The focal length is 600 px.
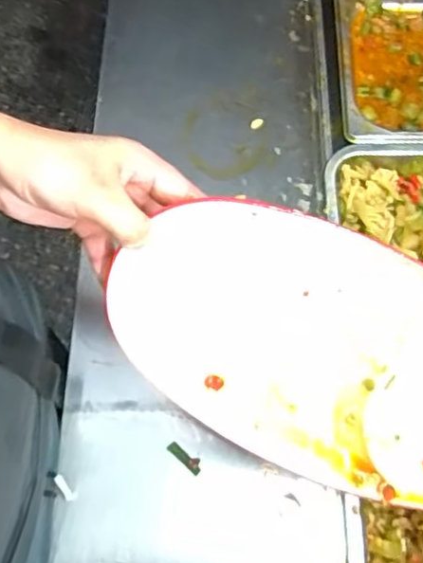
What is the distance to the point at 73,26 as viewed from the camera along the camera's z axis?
159.4cm

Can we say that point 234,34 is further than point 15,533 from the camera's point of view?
Yes

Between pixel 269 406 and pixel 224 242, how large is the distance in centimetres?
13.1

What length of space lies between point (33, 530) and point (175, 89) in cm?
44.7

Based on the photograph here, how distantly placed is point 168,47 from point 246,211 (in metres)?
0.37

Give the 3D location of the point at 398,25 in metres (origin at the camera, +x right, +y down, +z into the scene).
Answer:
(0.244, -0.334, 0.721)

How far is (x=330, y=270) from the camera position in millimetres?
411

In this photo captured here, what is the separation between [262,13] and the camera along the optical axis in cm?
68.8

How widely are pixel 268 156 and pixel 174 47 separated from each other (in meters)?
0.19

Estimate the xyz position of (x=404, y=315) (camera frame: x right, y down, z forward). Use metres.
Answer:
(0.136, 0.022, 0.415)

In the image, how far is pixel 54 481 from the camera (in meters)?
0.53

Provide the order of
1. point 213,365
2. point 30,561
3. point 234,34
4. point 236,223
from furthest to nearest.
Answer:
point 234,34
point 30,561
point 213,365
point 236,223

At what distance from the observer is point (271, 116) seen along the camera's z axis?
64.3 centimetres

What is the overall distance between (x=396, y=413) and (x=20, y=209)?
0.994 feet

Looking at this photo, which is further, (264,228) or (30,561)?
(30,561)

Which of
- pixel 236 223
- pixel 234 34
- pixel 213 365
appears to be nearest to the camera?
pixel 236 223

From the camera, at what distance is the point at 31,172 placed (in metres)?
0.36

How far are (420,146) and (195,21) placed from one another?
31.2 centimetres

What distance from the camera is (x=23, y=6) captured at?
1.63 metres

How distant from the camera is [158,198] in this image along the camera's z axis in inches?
15.84

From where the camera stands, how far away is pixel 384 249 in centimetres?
38.8

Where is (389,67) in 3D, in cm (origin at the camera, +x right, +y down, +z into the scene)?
(22.3, -26.8, 70.2)

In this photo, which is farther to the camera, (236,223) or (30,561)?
(30,561)
